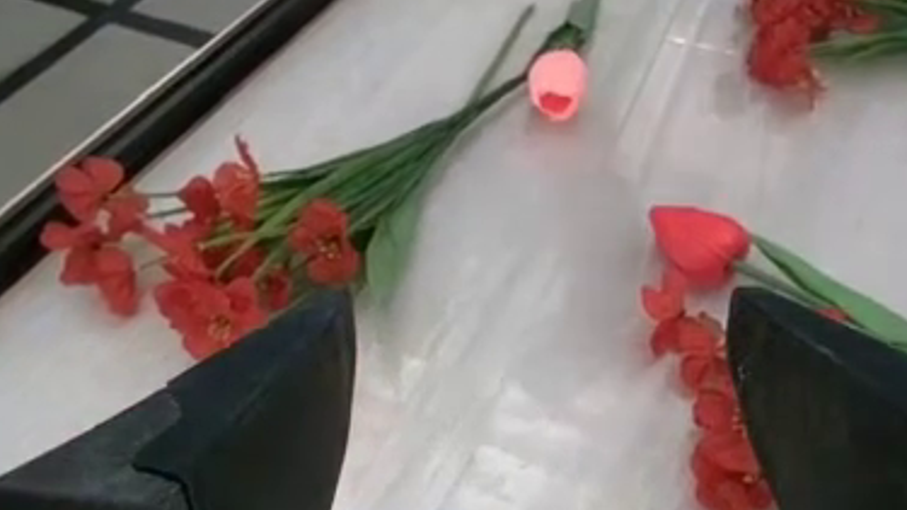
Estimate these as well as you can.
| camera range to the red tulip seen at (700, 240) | 13 inches |
